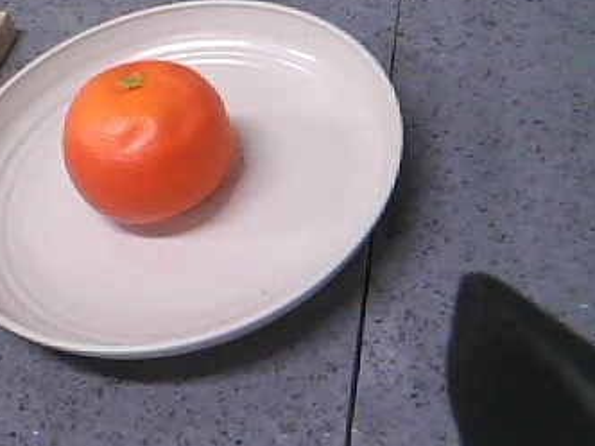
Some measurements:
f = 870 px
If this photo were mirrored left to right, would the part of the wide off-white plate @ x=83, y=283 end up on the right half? yes
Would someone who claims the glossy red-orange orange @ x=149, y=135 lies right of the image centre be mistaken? yes
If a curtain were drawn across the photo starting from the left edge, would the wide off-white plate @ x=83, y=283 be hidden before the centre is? yes
